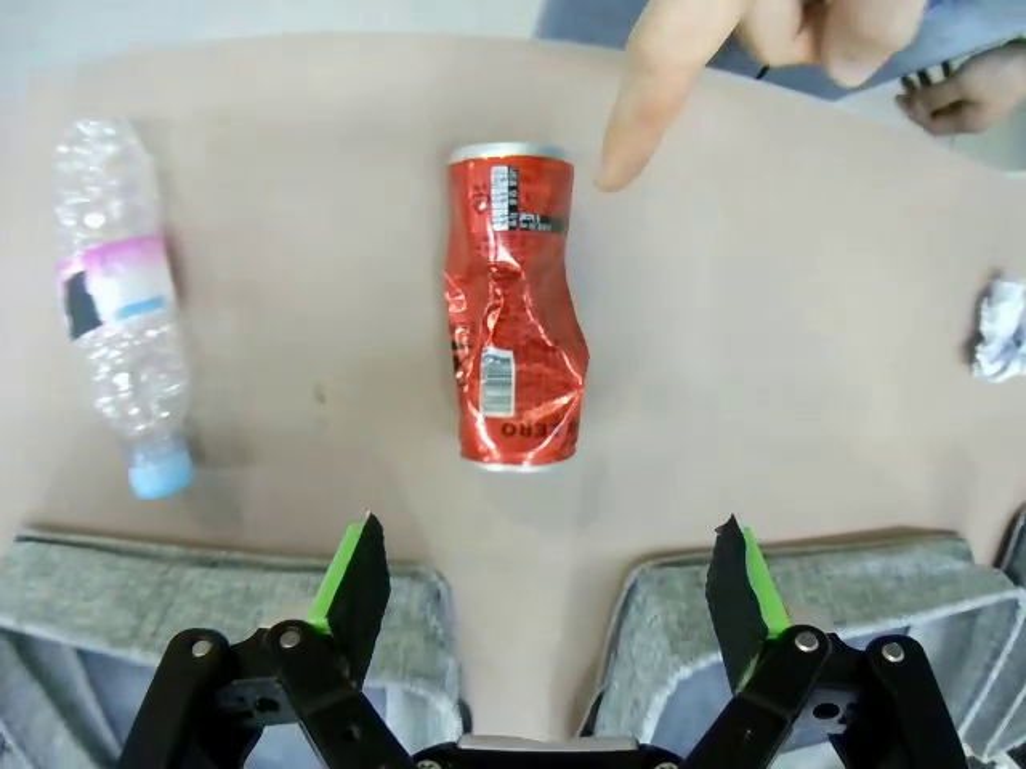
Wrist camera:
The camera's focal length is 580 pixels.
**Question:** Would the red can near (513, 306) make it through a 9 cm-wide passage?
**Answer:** Yes.

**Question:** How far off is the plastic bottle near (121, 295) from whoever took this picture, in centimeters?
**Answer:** Its depth is about 19.3 cm.

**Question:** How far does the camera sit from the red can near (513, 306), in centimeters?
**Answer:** Maybe 21.6 cm.

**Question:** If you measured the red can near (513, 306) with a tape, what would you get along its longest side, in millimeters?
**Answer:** 127 mm.

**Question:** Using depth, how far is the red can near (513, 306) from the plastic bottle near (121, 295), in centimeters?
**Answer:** Somewhere around 16.0 cm.

